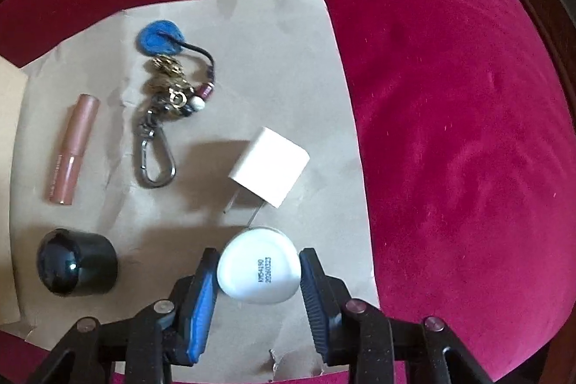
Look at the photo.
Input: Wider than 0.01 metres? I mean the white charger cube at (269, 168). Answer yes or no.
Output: Yes
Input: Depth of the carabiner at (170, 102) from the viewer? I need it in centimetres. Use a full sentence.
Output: The carabiner at (170, 102) lies at roughly 14.0 centimetres from the camera.
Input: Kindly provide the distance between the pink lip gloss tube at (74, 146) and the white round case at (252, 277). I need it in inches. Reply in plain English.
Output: Straight-line distance, the pink lip gloss tube at (74, 146) to the white round case at (252, 277): 5.2 inches.
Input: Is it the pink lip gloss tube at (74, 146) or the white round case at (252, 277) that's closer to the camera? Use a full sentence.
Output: Of the pink lip gloss tube at (74, 146) and the white round case at (252, 277), the one in front from the camera's view is the white round case.
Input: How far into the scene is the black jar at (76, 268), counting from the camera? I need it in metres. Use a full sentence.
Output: Looking through the camera, the black jar at (76, 268) is about 0.106 metres away.
